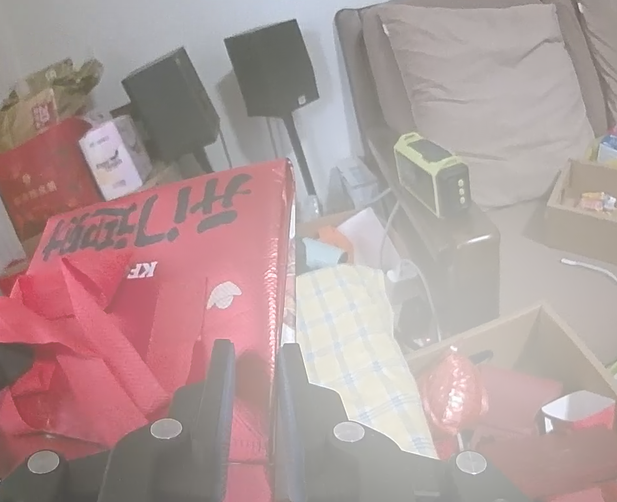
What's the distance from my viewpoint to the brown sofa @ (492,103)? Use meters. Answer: 0.808 m
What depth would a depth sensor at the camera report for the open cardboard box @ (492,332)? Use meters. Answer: 0.478 m
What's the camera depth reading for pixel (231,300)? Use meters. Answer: 0.137 m
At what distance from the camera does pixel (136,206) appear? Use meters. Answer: 0.180 m
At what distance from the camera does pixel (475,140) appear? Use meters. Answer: 0.815 m
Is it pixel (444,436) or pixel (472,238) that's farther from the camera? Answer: pixel (472,238)
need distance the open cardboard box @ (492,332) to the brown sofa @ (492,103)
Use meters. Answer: 0.575 m
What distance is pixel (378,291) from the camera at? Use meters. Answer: 0.484 m
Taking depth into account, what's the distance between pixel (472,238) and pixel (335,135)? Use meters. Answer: 0.763 m
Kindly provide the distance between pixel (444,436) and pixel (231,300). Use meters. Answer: 0.374 m
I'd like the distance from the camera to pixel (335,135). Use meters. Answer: 1.180 m
